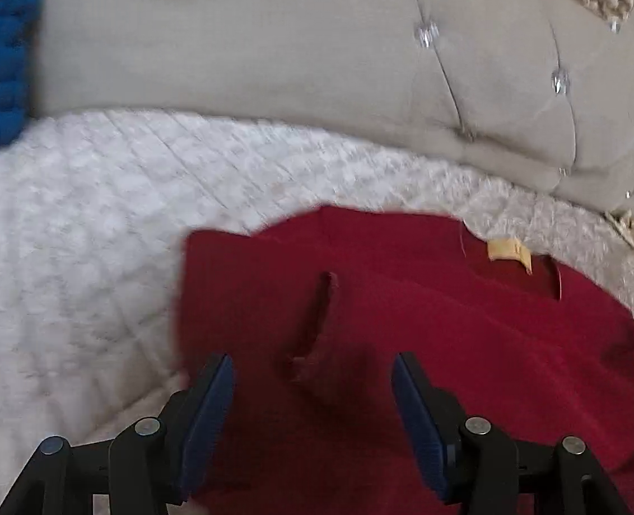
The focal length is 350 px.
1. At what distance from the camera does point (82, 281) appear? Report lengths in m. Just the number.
0.181
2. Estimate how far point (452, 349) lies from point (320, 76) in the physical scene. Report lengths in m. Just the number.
0.279
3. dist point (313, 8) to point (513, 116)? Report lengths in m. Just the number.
0.232
